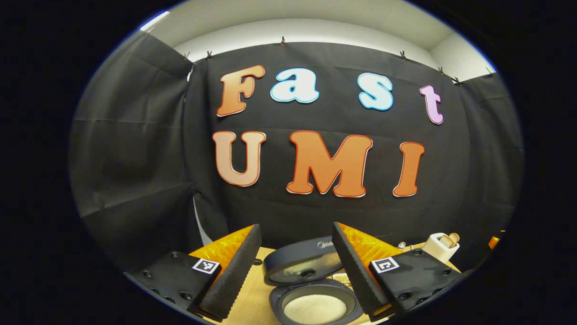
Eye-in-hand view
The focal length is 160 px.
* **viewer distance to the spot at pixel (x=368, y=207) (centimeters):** 61.5
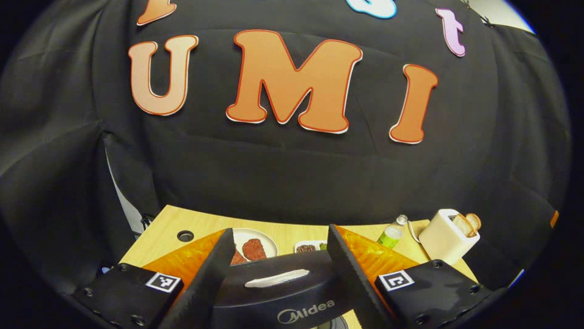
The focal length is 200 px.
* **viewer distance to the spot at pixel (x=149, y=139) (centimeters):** 61.6
